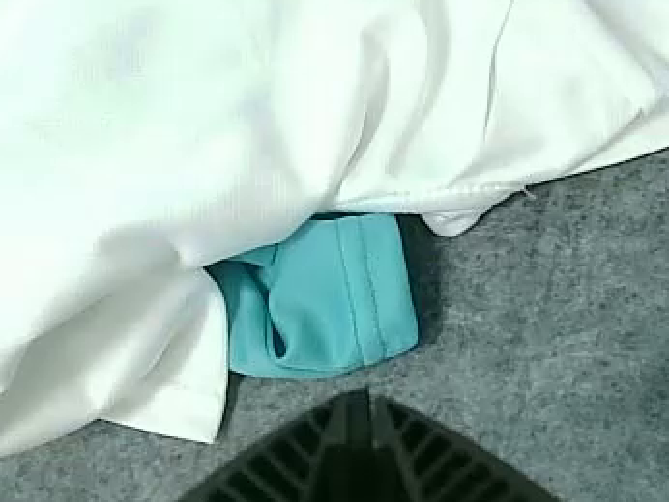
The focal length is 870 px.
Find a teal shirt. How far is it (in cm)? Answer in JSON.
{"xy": [321, 294], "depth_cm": 25.3}
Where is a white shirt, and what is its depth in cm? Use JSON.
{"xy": [194, 95], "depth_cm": 25.0}
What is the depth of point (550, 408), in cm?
24.3
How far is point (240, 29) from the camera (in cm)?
26.0
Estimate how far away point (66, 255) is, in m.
0.225
